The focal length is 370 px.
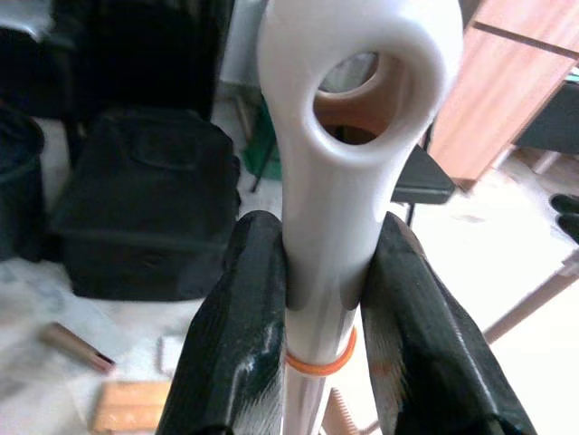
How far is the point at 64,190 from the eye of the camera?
2.516ft

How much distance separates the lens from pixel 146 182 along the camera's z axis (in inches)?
32.73

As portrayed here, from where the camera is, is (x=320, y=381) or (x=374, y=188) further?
(x=320, y=381)

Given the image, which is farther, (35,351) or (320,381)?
(35,351)

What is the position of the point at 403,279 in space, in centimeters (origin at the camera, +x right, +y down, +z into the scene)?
(2.1, 1.2, 7.0)

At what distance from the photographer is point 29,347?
750 millimetres

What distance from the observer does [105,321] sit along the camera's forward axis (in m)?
0.821

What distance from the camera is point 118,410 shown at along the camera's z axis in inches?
27.68

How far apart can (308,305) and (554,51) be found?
1604mm

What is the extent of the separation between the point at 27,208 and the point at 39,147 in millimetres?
136

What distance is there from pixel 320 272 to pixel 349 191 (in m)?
0.022

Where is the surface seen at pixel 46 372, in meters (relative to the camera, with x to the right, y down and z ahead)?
(-0.484, 0.307, 0.727)

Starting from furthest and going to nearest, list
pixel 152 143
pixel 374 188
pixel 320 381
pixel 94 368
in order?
pixel 152 143, pixel 94 368, pixel 320 381, pixel 374 188

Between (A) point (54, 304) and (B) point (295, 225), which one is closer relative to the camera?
(B) point (295, 225)

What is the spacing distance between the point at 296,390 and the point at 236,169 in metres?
0.872

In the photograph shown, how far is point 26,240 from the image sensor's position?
84.6cm

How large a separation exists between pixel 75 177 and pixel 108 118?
223mm

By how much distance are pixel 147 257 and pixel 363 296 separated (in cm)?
75.4

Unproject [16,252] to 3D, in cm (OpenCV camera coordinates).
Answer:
(-63.0, 8.3, 84.5)

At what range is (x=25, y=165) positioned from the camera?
756mm

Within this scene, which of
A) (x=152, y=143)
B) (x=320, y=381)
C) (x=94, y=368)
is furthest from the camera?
(x=152, y=143)

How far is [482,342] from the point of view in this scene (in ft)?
0.219

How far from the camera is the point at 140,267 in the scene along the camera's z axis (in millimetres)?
789
